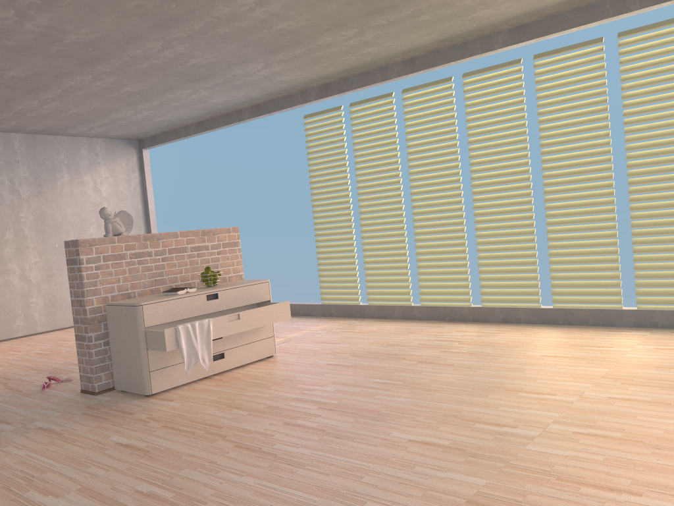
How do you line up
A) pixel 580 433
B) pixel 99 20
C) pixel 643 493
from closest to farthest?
1. pixel 643 493
2. pixel 580 433
3. pixel 99 20

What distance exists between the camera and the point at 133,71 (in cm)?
503

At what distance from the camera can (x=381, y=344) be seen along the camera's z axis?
186 inches

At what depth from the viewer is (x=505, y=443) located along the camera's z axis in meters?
2.48

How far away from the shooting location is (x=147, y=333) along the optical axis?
3728 mm

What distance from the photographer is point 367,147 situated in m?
5.89

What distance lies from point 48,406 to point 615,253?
4.19 metres

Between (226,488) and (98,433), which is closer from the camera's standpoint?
(226,488)

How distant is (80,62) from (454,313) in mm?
3840

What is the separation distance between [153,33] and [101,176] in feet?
13.9

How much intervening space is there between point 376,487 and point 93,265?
2.66m

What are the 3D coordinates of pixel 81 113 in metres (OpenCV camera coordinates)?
(-2.80, -1.53, 6.40)

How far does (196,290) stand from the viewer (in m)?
4.28

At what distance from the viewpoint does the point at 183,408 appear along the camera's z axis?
3.44 meters

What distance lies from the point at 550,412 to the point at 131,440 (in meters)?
2.08

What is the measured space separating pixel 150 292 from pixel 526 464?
9.77ft

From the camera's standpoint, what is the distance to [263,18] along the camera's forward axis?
13.3ft

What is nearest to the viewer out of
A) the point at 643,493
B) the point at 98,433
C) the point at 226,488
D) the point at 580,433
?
the point at 643,493

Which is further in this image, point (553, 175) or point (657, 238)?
point (553, 175)

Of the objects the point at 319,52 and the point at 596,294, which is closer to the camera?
the point at 596,294

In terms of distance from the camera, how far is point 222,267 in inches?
190

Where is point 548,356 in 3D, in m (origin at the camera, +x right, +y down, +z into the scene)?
(1.39, 0.68, 3.83)

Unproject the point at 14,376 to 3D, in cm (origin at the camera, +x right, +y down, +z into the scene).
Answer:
(-266, 102, 481)
